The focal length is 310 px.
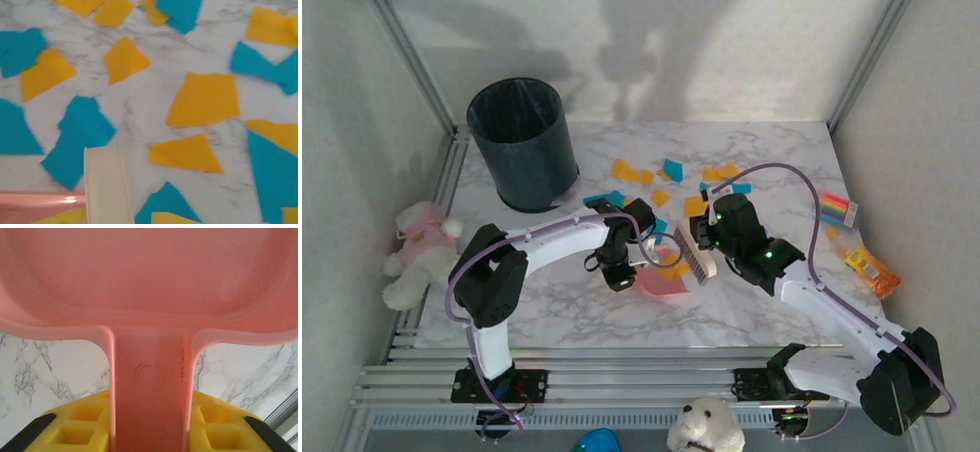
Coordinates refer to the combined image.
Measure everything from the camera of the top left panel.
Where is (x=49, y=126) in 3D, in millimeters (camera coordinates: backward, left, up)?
(-312, 103, -15)

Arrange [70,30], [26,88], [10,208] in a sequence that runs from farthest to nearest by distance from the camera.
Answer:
[70,30]
[26,88]
[10,208]

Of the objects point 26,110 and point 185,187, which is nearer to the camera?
point 185,187

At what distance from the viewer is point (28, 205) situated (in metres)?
0.26

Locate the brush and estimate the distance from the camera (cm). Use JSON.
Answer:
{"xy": [111, 199], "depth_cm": 9.1}

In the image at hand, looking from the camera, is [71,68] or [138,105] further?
[71,68]

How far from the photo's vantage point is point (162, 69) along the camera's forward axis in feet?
1.11

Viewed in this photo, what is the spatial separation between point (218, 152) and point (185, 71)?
0.315ft

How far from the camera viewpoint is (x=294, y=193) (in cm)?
27.5

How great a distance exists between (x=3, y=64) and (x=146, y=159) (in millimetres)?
205

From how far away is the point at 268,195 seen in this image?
275mm

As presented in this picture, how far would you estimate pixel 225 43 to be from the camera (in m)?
0.35

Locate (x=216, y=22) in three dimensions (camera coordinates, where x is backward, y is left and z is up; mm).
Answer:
(-365, -78, 104)

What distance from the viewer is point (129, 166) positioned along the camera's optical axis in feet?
0.96

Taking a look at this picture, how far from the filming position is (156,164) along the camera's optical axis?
0.29 metres

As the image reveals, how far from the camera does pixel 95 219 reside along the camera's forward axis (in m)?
0.09

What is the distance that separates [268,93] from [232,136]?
0.06 metres

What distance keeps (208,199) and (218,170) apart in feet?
0.09
